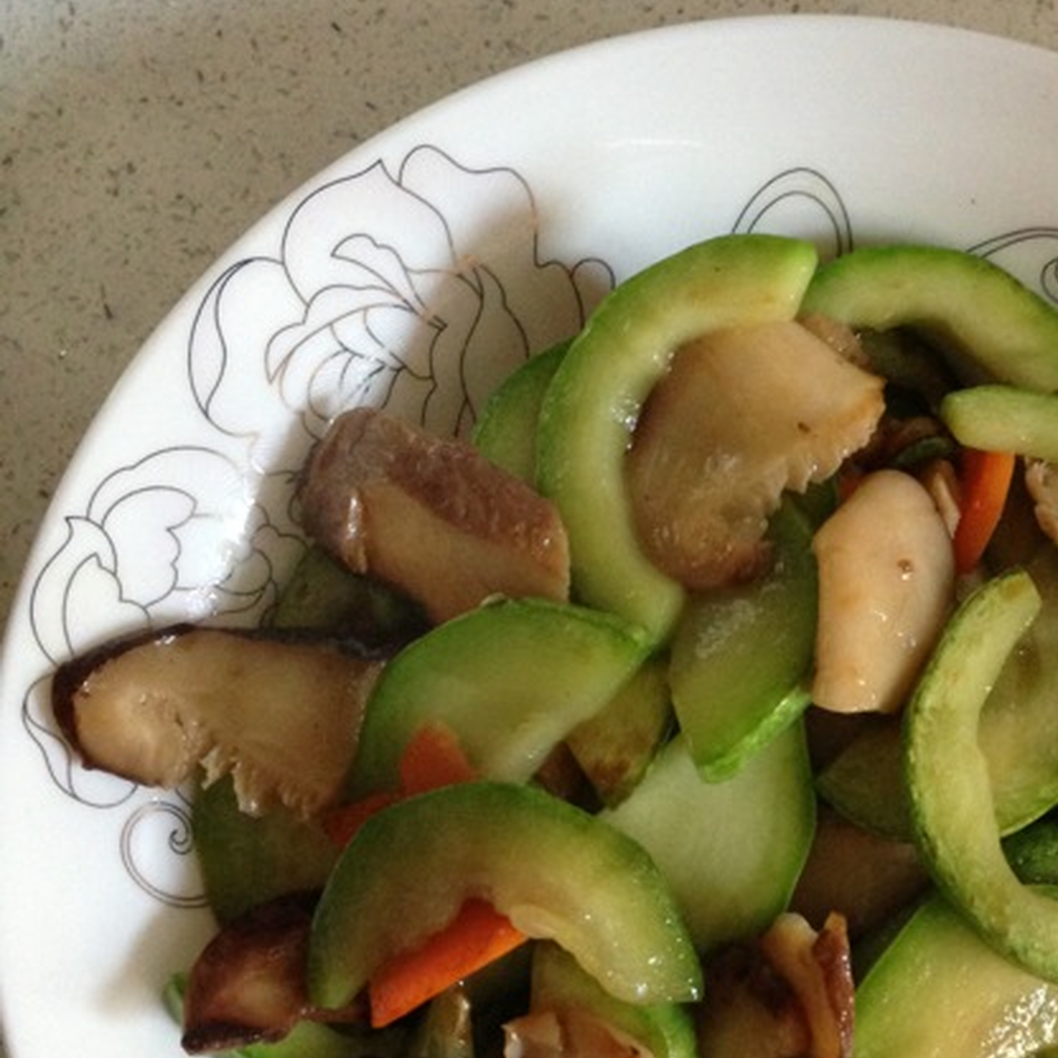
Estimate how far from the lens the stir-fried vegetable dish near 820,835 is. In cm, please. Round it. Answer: Looks like 34 centimeters.
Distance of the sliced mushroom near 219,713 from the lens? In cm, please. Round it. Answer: About 32 centimeters from the camera.
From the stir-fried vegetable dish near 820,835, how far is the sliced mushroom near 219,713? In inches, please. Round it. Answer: It's about 3 inches.
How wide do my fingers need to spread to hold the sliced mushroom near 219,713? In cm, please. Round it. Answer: It's about 2 centimeters across.
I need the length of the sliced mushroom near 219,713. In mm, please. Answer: 42 millimeters end to end.
